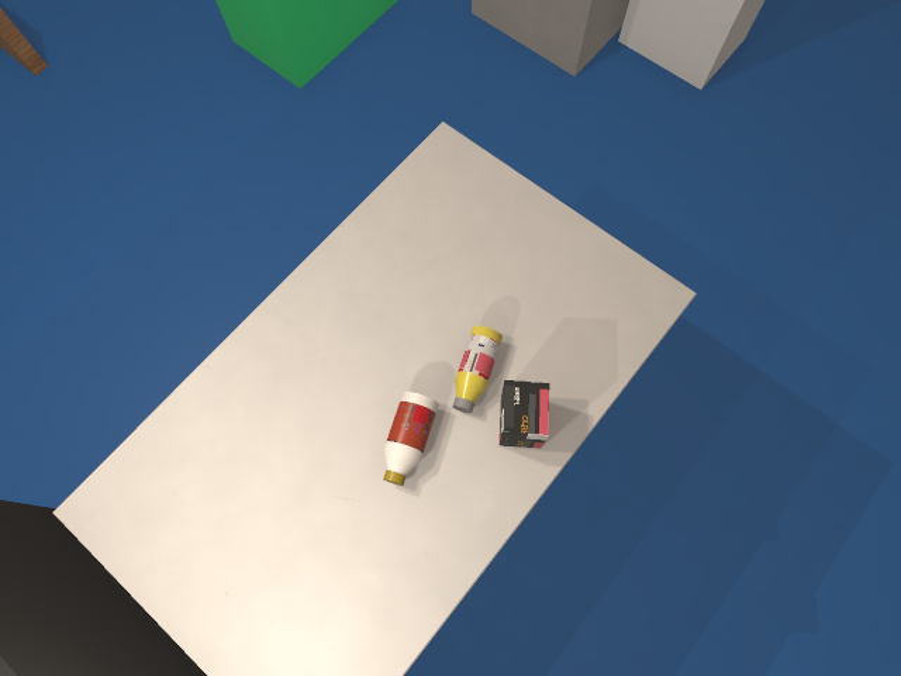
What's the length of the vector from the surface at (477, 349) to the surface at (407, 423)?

~0.15 m

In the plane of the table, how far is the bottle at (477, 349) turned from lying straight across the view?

~72°

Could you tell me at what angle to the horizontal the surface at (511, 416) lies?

~0°

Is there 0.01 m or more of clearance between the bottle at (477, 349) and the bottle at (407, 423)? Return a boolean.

True

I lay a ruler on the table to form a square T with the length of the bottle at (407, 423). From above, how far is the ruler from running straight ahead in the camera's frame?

~73°

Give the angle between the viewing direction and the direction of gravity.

~20°

